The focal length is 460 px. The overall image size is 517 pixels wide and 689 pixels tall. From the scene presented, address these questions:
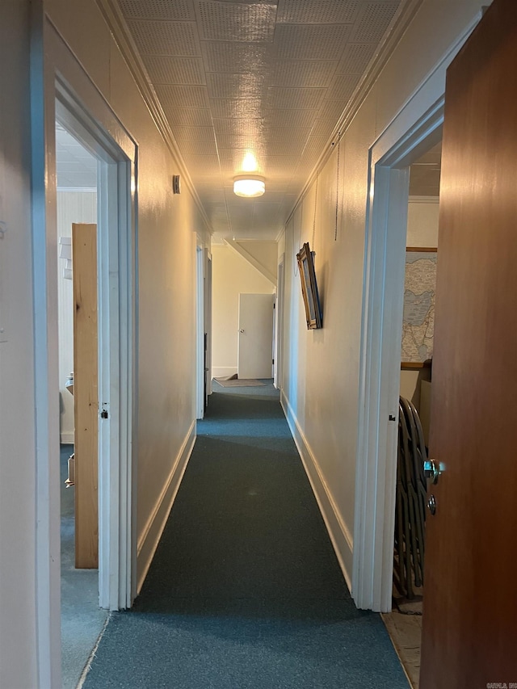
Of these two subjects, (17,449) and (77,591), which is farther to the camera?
(77,591)

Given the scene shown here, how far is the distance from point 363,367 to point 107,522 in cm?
132

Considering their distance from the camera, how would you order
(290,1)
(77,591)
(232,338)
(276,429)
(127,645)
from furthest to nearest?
(232,338)
(276,429)
(77,591)
(127,645)
(290,1)

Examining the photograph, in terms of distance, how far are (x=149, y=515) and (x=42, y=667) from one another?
4.36 ft

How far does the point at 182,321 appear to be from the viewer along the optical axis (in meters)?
3.72

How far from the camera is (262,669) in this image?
172 cm

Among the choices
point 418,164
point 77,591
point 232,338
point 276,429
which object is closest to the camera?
point 77,591

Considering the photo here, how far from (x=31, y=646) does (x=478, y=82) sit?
170cm

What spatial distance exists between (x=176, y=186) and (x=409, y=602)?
2.76m

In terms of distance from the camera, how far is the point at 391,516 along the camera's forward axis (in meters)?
2.07

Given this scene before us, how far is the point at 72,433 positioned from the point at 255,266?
14.6 feet

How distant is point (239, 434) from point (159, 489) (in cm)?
213

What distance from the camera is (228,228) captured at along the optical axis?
6352 mm

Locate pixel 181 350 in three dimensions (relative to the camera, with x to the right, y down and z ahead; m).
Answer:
(-0.62, 0.05, 3.70)

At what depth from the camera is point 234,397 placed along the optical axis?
689 centimetres

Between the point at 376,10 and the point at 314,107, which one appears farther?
the point at 314,107

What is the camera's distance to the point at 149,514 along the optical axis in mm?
2514

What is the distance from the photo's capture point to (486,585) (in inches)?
36.9

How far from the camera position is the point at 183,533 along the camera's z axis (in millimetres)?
2773

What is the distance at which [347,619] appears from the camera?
2.01 metres

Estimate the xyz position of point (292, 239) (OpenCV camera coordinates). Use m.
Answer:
(0.38, -1.18, 5.18)

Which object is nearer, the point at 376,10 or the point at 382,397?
the point at 376,10

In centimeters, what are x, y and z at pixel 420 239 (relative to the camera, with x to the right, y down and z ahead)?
(129, -83, 365)
